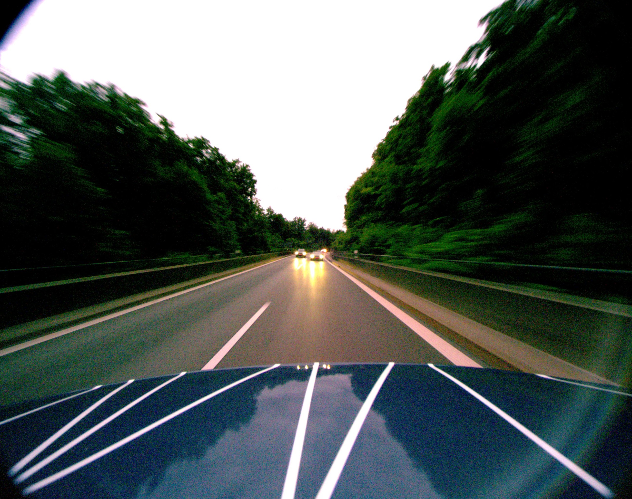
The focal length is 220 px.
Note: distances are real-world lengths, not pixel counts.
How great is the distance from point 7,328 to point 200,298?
4049 millimetres

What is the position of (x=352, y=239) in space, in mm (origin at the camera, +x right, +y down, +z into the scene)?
(7001, -2521, 44168)

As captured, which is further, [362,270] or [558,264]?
[362,270]

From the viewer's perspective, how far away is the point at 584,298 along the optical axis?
8.18m

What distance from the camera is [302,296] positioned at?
8029 millimetres

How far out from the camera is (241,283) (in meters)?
11.0

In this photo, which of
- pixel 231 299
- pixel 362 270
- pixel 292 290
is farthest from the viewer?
pixel 362 270

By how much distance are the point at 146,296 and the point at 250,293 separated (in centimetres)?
349

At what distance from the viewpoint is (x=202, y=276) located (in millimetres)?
11678

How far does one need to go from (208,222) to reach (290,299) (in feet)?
92.6

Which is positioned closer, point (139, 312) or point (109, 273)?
point (139, 312)

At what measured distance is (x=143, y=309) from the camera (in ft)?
21.4

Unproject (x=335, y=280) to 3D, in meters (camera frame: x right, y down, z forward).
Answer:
(1.02, 1.54, 12.14)

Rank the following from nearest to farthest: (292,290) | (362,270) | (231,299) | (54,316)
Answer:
1. (54,316)
2. (231,299)
3. (292,290)
4. (362,270)

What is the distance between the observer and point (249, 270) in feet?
55.8

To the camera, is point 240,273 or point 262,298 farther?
point 240,273

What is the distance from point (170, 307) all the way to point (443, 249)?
1327 cm

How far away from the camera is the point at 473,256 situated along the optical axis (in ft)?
35.3

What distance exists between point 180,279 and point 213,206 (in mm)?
27087

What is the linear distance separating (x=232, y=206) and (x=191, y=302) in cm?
4264

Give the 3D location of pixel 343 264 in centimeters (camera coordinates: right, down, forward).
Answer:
(268, 129, 2250)

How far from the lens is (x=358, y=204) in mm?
54668

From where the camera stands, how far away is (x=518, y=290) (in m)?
8.76
